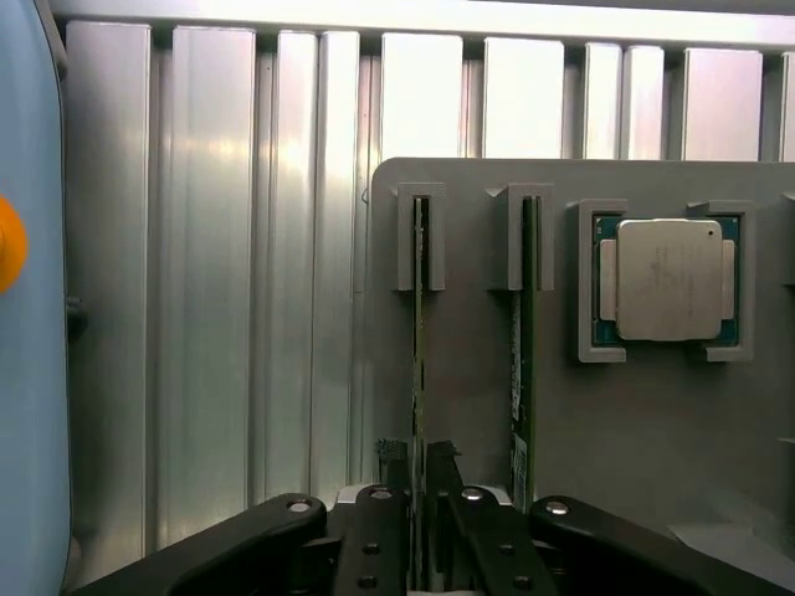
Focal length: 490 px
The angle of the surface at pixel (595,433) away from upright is 89 deg.
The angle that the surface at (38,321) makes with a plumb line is 58 deg.
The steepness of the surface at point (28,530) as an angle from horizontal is 11 deg.
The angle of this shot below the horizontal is 88 deg.
